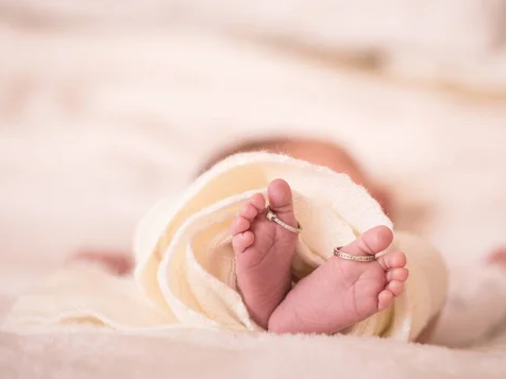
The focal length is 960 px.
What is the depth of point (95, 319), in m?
0.603
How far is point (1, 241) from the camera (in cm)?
86.1
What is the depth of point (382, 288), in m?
0.534
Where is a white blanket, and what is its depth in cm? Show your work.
Location: (206, 258)
Edge pixels: (21, 296), (433, 248)
Apparent span = sqrt((433 - 21)**2 + (296 - 248)**2) = 415 px
Physical span ~ 25.6 cm
Depth = focal length * physical span / apparent span = 960 * 25.6 / 415 = 59.2 cm
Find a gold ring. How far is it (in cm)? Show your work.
Location: (354, 256)
Edge pixels: (334, 252), (375, 260)
Apparent span = sqrt((375 - 334)**2 + (260 - 252)**2) = 42 px
Physical span ~ 2.4 cm
Depth = focal length * physical span / apparent span = 960 * 2.4 / 42 = 54.9 cm
